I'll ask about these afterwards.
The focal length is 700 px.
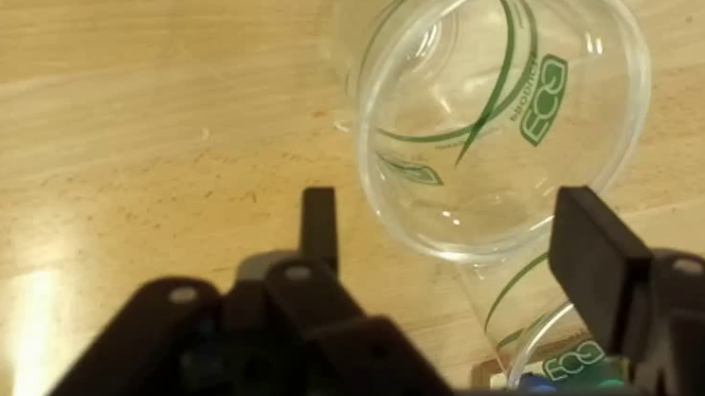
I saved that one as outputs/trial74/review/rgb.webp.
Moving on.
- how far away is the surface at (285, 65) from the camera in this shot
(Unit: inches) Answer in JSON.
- {"result_in": 11.7}
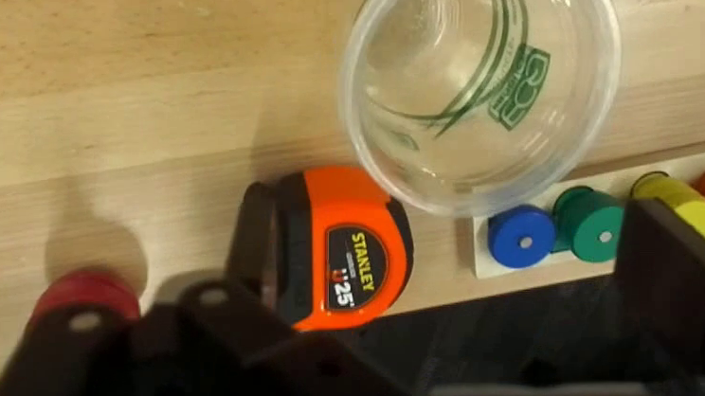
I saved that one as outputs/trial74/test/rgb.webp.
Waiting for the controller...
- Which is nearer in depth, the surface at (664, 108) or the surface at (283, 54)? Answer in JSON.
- {"result": "surface at (283, 54)"}
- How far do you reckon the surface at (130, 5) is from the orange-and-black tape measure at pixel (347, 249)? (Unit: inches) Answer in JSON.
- {"result_in": 5.9}
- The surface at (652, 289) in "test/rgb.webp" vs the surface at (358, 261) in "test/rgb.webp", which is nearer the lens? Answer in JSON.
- {"result": "surface at (652, 289) in \"test/rgb.webp\""}
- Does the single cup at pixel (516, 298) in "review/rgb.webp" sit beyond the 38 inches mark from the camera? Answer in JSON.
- {"result": false}
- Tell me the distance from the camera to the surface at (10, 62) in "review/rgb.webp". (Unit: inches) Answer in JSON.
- {"result_in": 10.5}
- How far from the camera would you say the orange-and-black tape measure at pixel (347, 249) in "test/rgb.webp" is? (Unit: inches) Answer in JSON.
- {"result_in": 13.0}
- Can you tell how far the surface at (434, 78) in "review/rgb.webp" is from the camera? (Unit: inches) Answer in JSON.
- {"result_in": 12.5}
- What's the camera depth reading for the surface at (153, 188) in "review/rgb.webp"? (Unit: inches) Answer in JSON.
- {"result_in": 11.9}
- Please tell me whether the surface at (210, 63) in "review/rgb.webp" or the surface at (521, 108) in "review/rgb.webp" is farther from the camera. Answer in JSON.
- {"result": "surface at (521, 108) in \"review/rgb.webp\""}
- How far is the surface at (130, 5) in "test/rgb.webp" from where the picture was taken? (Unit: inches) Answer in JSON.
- {"result_in": 12.3}
